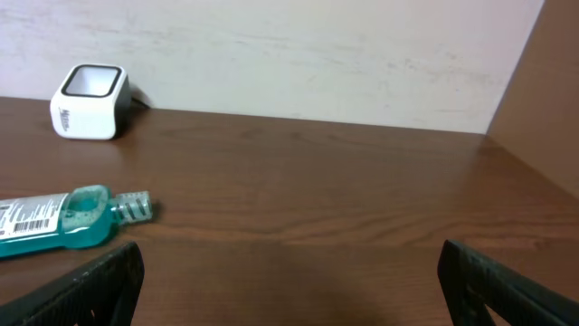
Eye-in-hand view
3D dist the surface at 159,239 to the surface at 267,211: 12.1 centimeters.
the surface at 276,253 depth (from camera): 30.1 centimeters.
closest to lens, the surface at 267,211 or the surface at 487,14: The surface at 267,211.
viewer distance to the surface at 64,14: 48.1 centimeters.
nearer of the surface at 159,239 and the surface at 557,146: The surface at 159,239.
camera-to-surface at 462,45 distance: 54.9 centimeters.
